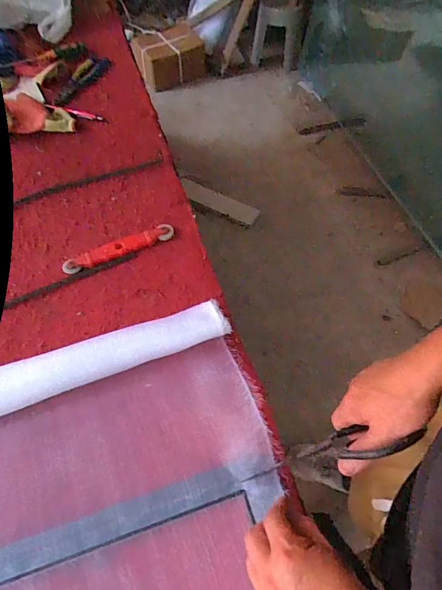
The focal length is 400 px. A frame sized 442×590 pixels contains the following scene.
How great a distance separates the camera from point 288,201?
2.100m

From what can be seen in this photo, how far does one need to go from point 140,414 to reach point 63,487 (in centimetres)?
12.9

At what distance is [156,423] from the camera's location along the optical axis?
0.554 m

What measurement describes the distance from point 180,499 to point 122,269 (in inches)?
14.61

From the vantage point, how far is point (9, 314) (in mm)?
639

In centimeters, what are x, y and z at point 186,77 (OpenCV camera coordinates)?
(-21.9, -139.2, 254.7)

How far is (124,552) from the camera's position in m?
0.475

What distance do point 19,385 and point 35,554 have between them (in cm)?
20.4

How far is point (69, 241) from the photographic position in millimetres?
722

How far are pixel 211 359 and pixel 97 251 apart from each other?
278mm

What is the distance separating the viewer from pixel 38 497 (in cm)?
50.2

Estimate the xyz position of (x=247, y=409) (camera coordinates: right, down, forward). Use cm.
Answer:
(3.5, 15.3, 53.3)

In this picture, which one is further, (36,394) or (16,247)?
(16,247)

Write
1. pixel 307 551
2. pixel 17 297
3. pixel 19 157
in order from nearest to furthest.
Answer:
pixel 307 551 → pixel 17 297 → pixel 19 157

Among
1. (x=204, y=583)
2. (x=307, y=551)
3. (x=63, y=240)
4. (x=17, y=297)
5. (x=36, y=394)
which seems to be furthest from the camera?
(x=63, y=240)

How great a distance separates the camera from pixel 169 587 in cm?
45.8

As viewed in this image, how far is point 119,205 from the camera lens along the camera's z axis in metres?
0.754

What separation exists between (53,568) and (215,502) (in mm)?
200

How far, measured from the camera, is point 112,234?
2.412 ft

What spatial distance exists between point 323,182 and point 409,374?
5.908ft

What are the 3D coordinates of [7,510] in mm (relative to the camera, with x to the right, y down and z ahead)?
(-265, 267, 494)

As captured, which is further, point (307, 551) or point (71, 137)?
point (71, 137)

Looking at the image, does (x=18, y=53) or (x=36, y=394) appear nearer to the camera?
(x=36, y=394)
